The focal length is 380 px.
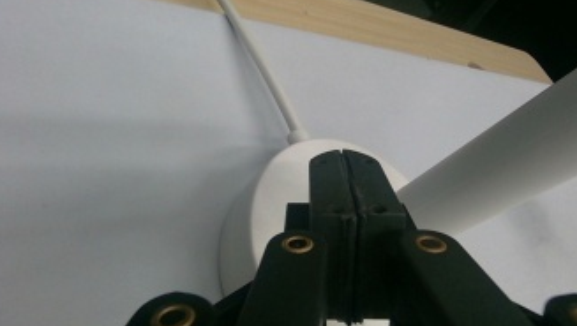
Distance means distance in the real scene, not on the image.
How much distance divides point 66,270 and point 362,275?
0.10m

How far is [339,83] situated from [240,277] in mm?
159

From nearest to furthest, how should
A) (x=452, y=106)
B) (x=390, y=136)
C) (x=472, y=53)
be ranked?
1. (x=390, y=136)
2. (x=452, y=106)
3. (x=472, y=53)

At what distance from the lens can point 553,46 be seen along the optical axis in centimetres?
109.3

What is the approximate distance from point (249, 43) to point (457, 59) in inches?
12.47

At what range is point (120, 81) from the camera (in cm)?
16.8

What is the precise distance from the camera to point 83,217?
0.13 m

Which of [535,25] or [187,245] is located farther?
[535,25]

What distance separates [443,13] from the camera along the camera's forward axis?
1541 millimetres

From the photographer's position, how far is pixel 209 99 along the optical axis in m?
0.19

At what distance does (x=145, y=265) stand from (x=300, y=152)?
0.234 feet

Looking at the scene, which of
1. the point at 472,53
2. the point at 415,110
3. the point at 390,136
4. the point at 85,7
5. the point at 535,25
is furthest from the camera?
the point at 535,25

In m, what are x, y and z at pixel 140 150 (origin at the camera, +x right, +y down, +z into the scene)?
(-0.059, -0.005, 0.156)

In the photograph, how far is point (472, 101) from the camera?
0.34 metres

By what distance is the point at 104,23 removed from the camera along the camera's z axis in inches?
7.10

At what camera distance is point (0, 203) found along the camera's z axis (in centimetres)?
12.3

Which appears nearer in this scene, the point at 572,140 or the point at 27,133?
the point at 572,140

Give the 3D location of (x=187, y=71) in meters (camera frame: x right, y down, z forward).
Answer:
(-0.050, -0.046, 0.191)

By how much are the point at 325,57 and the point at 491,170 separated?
179 mm

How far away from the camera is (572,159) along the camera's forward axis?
87 mm

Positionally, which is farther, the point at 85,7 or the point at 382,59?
the point at 382,59

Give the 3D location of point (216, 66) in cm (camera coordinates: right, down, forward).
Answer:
(-3.8, -5.1, 20.3)

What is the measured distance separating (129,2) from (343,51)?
0.471ft
